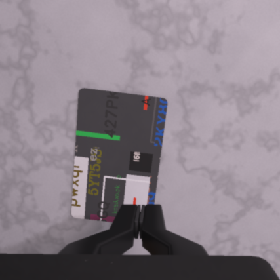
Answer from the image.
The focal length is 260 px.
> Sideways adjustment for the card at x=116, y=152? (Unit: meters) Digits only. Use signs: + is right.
-0.018
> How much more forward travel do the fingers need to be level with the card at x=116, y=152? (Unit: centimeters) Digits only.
2.9
